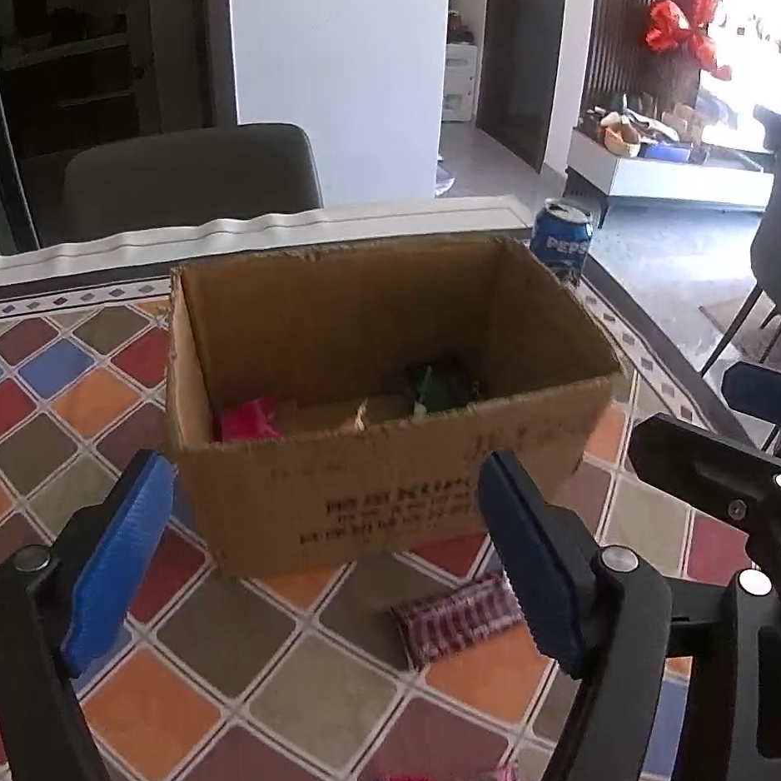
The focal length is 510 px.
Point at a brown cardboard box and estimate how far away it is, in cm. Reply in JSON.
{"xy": [328, 326], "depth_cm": 35.8}
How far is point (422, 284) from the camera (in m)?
0.350
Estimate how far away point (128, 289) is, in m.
0.558
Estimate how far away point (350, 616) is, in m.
0.280
